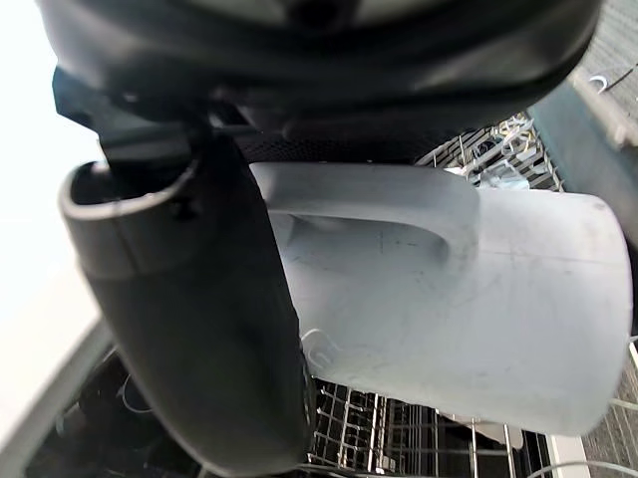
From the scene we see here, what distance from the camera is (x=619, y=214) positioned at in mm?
104

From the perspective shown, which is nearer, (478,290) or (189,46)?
(189,46)

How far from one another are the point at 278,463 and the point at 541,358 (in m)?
0.072

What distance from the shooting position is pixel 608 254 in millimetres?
75

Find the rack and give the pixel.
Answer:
(398, 444)

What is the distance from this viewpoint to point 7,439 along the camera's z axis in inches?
5.98

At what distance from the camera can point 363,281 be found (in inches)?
3.50

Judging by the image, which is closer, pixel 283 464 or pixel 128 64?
pixel 128 64

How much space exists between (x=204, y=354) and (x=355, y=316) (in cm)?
4.2

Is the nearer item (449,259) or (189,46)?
(189,46)

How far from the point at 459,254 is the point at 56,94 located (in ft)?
0.292

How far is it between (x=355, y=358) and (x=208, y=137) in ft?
0.215

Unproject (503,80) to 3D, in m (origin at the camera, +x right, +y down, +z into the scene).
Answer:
(0.029, -0.027, 0.049)

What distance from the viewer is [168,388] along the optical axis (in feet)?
0.207

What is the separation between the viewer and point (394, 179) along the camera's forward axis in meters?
0.077

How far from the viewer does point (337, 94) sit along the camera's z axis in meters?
0.049

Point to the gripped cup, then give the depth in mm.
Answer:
(478,318), 78 mm

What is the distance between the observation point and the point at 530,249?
0.078 meters

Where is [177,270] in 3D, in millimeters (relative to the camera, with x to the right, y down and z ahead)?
(-26, 5, 53)
